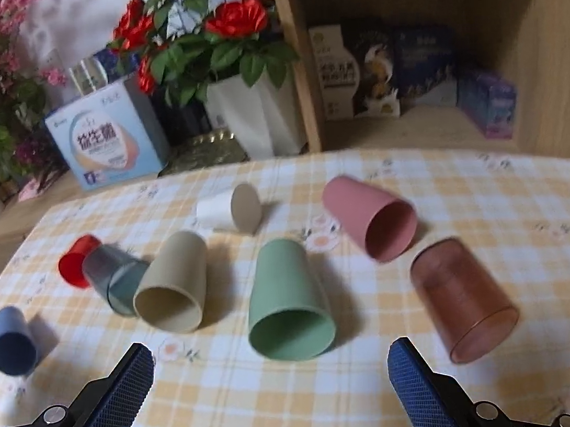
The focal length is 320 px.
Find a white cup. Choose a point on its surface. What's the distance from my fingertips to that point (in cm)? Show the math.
Where the fingertips would meet: pixel (270, 351), depth ≈ 12.9 cm
White cup: pixel (236, 208), depth ≈ 38.6 cm
Forward = object depth - fingertip depth = 38.6 - 12.9 = 25.7 cm
Right of the fingertips ≈ -3.9 cm
Down from the fingertips ≈ -10.1 cm
Total distance = √(forward² + right² + down²) = √(25.7² + (-3.9)² + (-10.1)²) = 27.9 cm
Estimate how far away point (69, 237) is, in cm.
55.5
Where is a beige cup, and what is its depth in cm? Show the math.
Location: (169, 301)
Opposite edges: (165, 331), (178, 232)
Size in the image = √((178 - 165)² + (331 - 232)²) = 100 px
Actual size ≈ 11.2 cm
Depth = focal length · actual size / size in the image = 320 · 11.2 / 100 = 35.8 cm
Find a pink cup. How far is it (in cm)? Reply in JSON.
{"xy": [393, 216], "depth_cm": 34.1}
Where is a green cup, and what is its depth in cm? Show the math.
Location: (292, 324)
Opposite edges: (292, 241), (292, 360)
Size in the image = 360 - 241 = 119 px
Actual size ≈ 11.2 cm
Depth = focal length · actual size / size in the image = 320 · 11.2 / 119 = 30.1 cm
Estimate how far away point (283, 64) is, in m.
0.380
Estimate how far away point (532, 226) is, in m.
0.311
